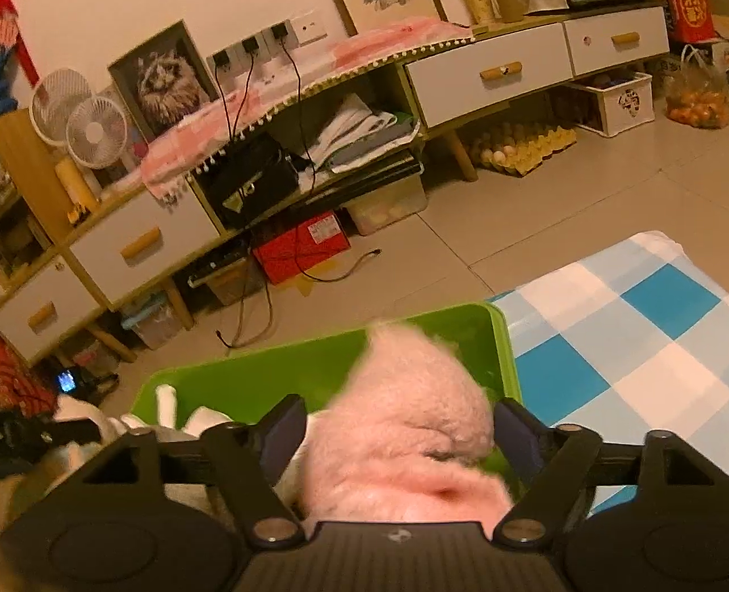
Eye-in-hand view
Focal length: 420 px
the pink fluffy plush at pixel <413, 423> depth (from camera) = 0.11 m.
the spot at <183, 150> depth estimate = 0.86 m.
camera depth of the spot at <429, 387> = 0.11 m.
